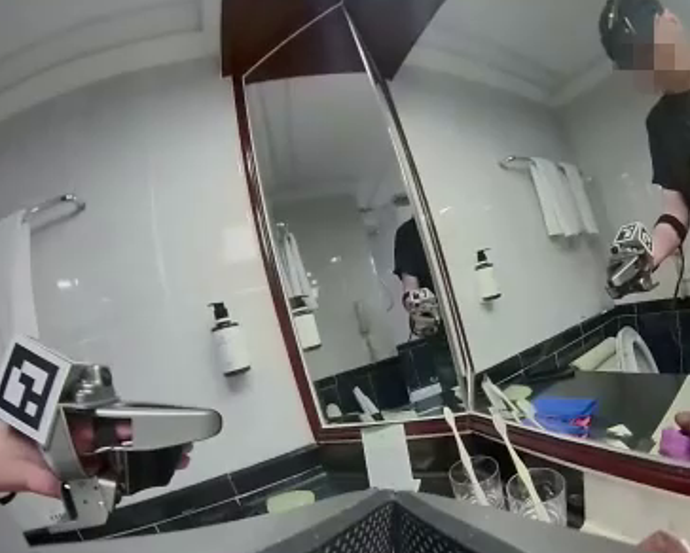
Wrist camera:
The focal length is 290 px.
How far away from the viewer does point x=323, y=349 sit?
About 0.780 m
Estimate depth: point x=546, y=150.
About 1.241 m
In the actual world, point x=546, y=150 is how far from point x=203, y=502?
About 1.957 m
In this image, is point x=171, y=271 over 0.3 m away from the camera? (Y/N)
Y
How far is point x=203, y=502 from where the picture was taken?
About 0.529 m
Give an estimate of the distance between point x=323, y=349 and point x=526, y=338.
About 0.739 m
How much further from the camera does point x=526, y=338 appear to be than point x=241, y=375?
About 0.267 m
